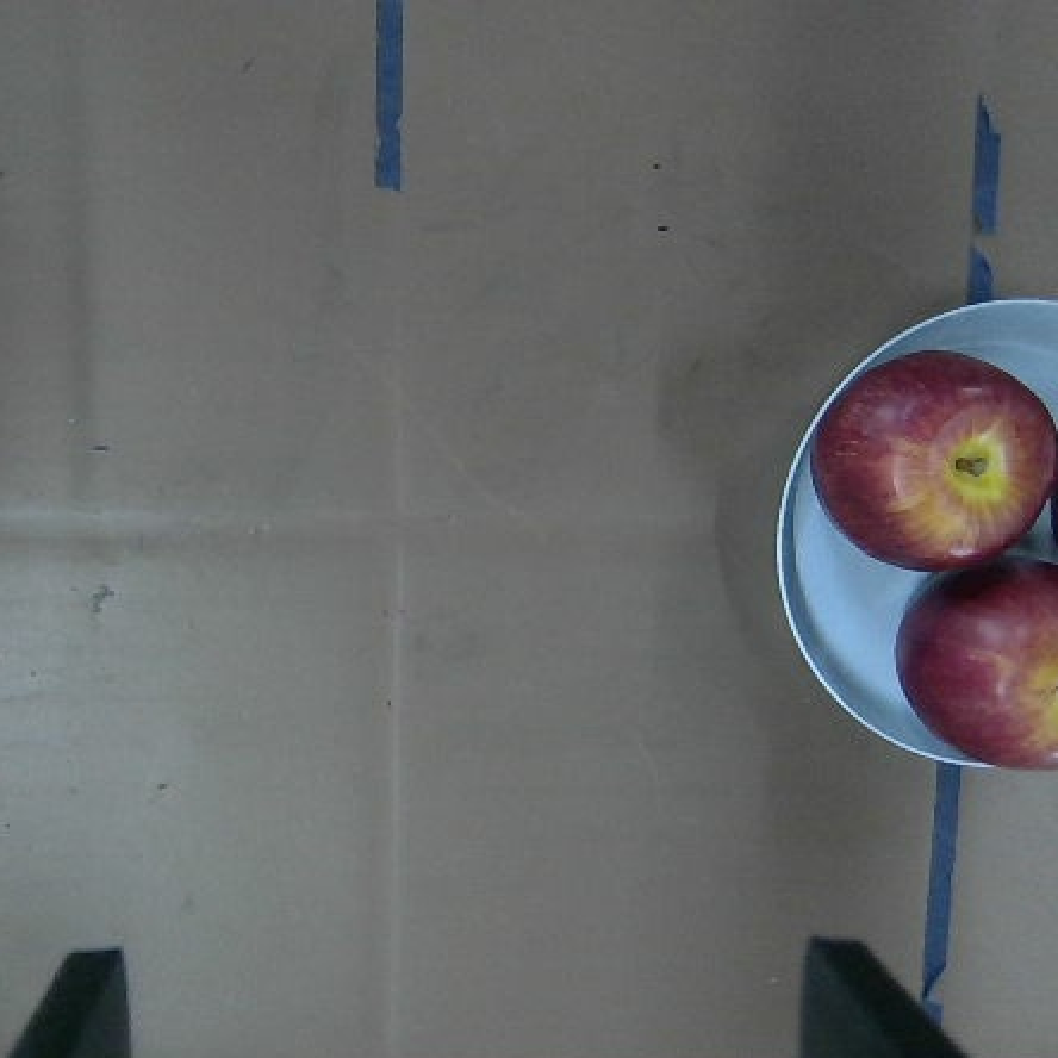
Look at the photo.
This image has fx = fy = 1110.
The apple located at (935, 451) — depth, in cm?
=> 37.6
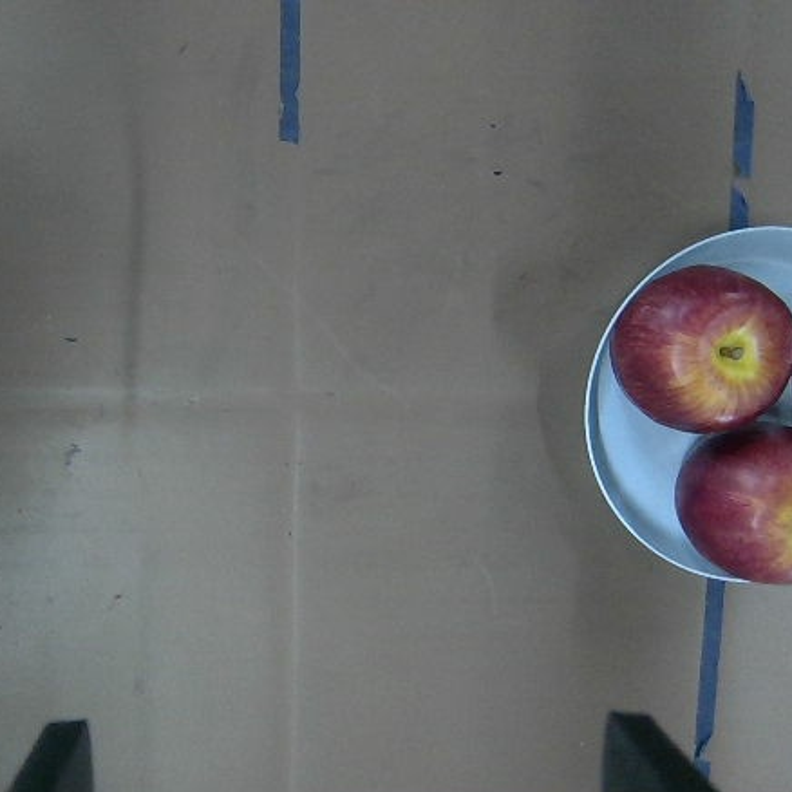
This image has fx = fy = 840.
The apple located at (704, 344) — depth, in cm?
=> 37.5
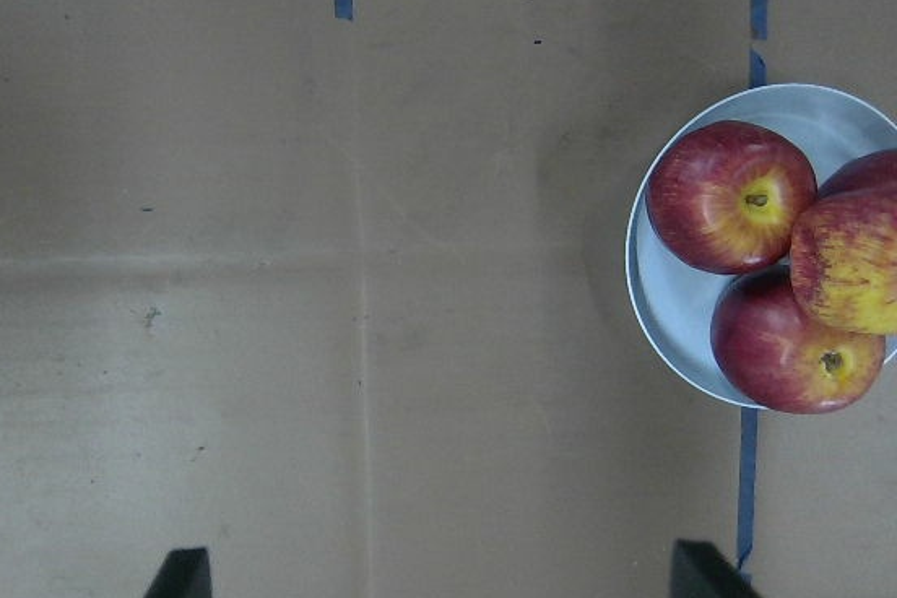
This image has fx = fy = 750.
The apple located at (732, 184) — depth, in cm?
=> 36.7
